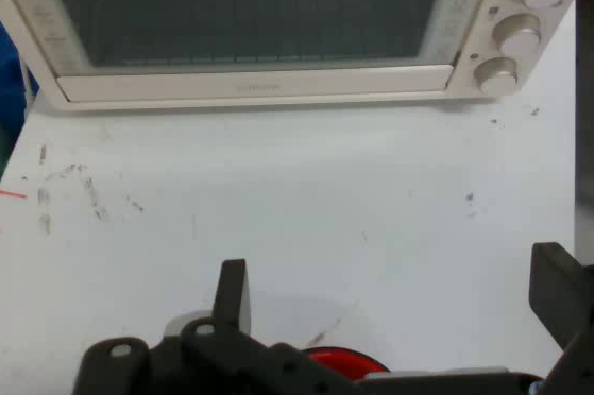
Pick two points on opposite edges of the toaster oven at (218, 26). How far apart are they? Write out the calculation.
True size ≈ 49.8 cm
Edge pixels: (4, 26), (557, 26)
Apparent size = 557 - 4 = 553 px
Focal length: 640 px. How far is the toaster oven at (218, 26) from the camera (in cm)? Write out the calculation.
Distance = focal length * true size / apparent size = 640 * 49.8 / 553 = 57.6 cm
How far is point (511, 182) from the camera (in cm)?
69.2
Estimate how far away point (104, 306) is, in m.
0.63
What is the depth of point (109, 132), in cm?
72.1
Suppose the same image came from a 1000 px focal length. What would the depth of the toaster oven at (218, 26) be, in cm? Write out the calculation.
Distance = focal length * true size / apparent size = 1000 * 49.8 / 553 = 90.1 cm
